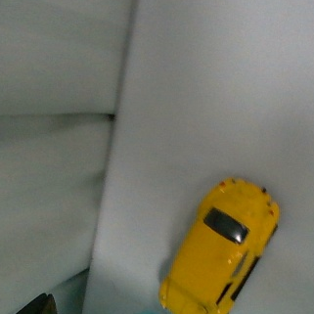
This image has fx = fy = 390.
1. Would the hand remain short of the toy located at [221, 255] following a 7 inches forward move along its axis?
No.
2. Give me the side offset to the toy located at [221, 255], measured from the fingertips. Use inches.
0.7 inches to the right.
